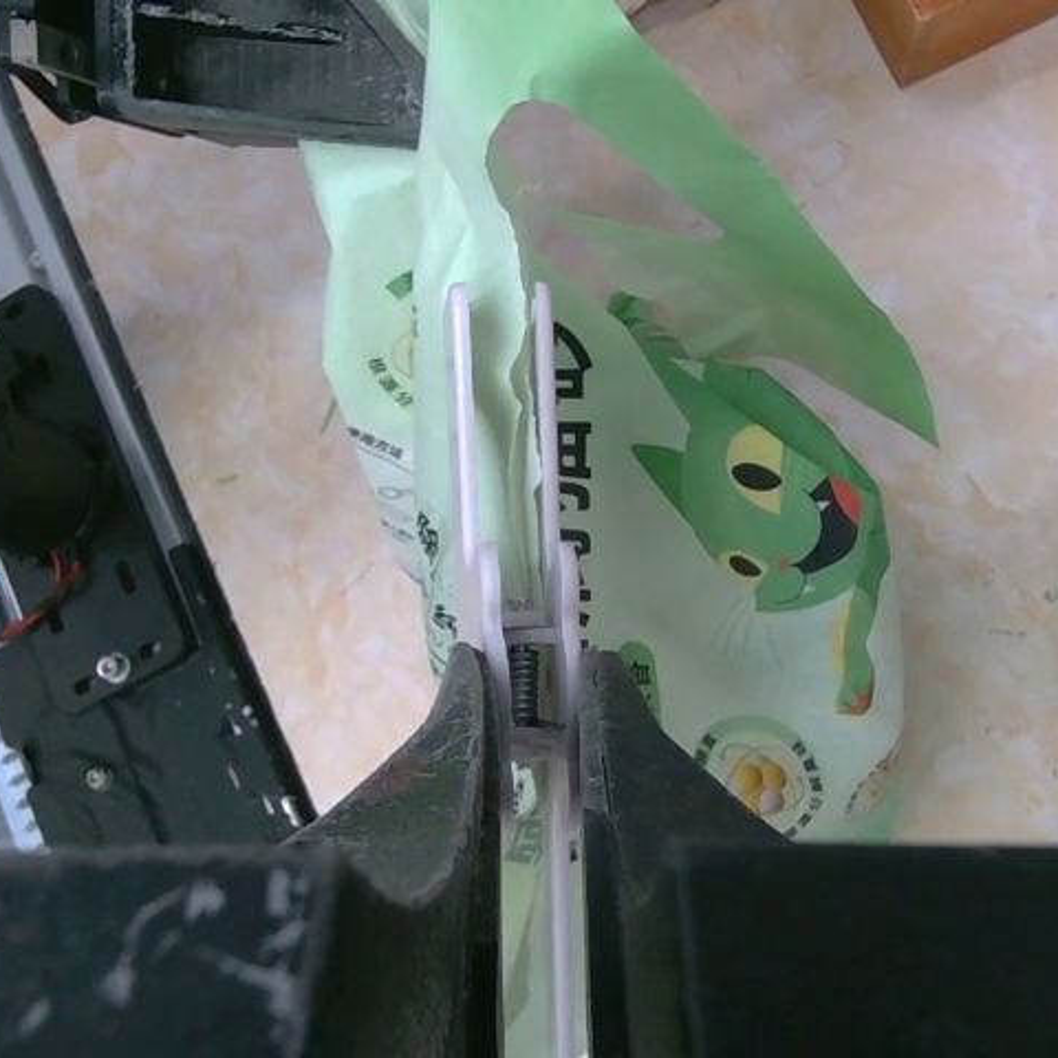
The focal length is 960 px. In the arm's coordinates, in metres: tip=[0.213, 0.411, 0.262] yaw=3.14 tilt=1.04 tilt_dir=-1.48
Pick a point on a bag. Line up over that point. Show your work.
Bag: at (543, 78)
Where the gripper would land: (667, 684)
Gap right in the picture: about -0.006 m
Gap up in the picture: about 0.110 m
Picture right, in the arm's axes = (cos(yaw), sin(yaw)) = (cos(3.14), sin(3.14)) = (-1.000, 0.002)
Picture up, in the arm's axes = (-sin(yaw), cos(yaw)) = (-0.002, -1.000)
Move = gap right * picture right + gap up * picture up = -0.006 * (-1.000, 0.002) + 0.110 * (-0.002, -1.000) = (0.006, -0.110) m
New position = tip + move = (0.213, 0.411) + (0.006, -0.110) = (0.219, 0.301) m
Distance to move = sqrt(0.006^2 + (-0.110)^2) = 0.110 m
Lined up before moving (within 0.02 m)? 0.110 >= 0.02, so no
